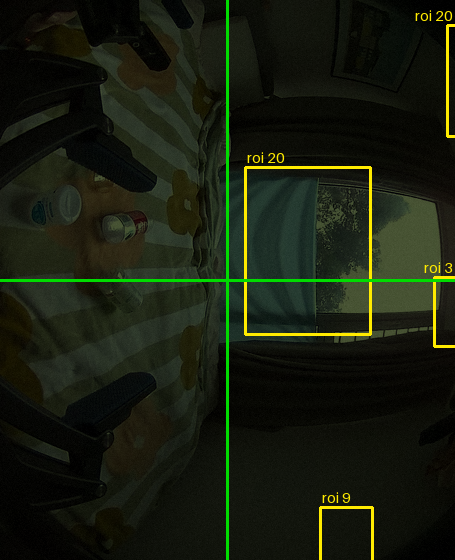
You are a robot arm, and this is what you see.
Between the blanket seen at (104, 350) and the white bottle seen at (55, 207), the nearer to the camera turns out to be the white bottle.
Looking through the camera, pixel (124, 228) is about 388 millimeters away.
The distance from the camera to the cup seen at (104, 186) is 359 millimeters.
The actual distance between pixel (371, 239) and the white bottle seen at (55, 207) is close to 1522 millimeters.
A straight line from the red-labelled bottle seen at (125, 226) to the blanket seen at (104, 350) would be 263 millimeters long.
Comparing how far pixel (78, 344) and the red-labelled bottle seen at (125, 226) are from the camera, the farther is the red-labelled bottle seen at (125, 226).
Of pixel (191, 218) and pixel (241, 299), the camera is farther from pixel (241, 299).
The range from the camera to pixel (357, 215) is 1125 millimeters.
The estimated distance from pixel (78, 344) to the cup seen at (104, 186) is 311 millimeters.
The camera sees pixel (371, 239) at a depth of 1113 millimeters.
